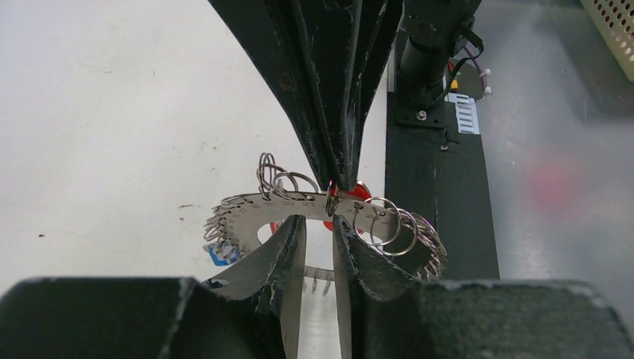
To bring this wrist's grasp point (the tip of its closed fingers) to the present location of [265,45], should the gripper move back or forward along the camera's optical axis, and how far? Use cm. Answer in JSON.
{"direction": "back", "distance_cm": 5.7}

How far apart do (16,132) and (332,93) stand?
1.673 feet

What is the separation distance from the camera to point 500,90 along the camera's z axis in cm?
47.9

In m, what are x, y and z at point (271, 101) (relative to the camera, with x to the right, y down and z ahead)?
(-0.070, -0.113, 0.453)

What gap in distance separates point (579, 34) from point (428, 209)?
1.460 ft

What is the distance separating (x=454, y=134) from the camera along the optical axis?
43.7 centimetres

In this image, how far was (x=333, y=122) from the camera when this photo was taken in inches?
4.27

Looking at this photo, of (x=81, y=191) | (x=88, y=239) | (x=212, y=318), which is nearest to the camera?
(x=212, y=318)

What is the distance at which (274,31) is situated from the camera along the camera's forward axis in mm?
88

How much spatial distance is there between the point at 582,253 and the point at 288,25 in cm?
43.3

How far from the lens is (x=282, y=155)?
41.3 cm

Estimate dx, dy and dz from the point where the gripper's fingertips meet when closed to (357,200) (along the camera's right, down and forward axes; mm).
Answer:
(18, -11, -4)

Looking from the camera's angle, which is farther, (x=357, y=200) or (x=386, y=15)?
(x=357, y=200)

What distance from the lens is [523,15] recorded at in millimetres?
560

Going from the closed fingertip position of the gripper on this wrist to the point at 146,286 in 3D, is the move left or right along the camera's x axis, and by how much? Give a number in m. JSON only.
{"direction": "left", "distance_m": 0.017}

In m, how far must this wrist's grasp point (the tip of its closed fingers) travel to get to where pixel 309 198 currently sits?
0.01

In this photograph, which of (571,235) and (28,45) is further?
(28,45)

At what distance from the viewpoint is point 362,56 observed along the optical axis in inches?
4.34

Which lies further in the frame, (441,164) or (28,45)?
(28,45)

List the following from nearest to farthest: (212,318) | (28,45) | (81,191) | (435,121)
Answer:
(212,318) → (81,191) → (435,121) → (28,45)

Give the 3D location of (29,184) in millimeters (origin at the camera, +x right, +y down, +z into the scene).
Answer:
(-349, 2, 384)

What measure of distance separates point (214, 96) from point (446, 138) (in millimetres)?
324

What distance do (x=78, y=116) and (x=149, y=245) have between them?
0.728 feet

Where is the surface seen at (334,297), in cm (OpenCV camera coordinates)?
(1.4, 11.9, 33.7)

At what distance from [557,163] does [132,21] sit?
0.67 meters

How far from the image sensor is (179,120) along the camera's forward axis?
1.422 ft

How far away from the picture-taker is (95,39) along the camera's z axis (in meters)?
0.50
